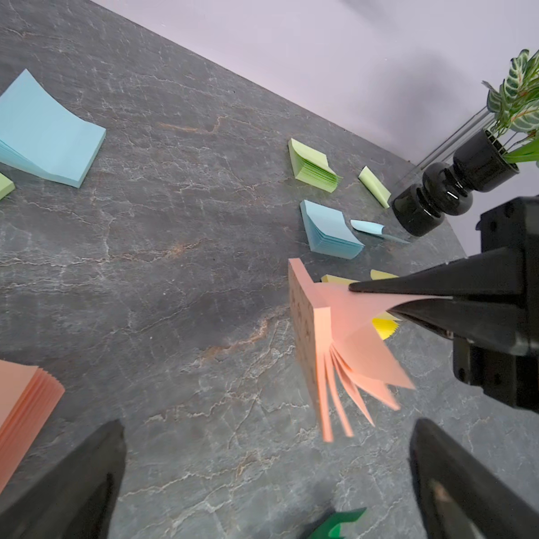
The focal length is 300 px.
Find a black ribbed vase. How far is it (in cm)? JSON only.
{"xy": [477, 171], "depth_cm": 49.3}
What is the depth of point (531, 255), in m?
0.14
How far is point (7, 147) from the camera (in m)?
0.24
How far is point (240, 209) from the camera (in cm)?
37.2
